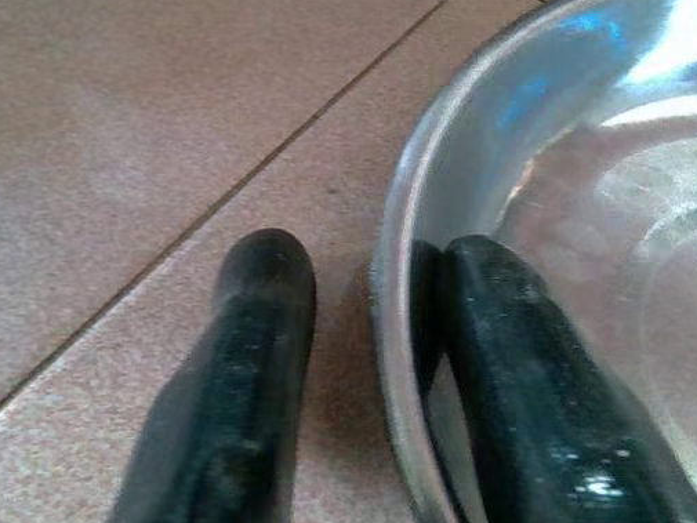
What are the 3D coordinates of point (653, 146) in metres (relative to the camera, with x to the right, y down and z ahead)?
(0.080, -0.030, 0.145)

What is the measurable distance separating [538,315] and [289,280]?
37 mm

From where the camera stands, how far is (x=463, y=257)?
0.286 ft

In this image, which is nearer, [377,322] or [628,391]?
[628,391]

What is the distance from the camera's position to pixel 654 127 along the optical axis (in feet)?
0.482

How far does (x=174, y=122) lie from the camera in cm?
13.7

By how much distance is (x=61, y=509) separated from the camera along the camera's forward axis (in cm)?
9.0

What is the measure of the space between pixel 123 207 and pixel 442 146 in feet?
0.232

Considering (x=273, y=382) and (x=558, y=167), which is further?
(x=558, y=167)

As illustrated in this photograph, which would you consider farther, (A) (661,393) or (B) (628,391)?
(A) (661,393)

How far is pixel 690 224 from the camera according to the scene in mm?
135

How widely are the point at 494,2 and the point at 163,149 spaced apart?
13.2cm

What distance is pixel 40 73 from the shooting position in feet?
0.453

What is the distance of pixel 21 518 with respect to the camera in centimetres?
8.8

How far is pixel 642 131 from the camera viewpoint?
14.6cm

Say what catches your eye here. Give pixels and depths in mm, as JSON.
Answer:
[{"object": "bowl", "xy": [643, 311], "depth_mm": 121}]

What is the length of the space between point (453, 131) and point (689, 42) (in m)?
0.079

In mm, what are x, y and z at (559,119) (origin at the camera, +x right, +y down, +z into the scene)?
(54, -36, 140)
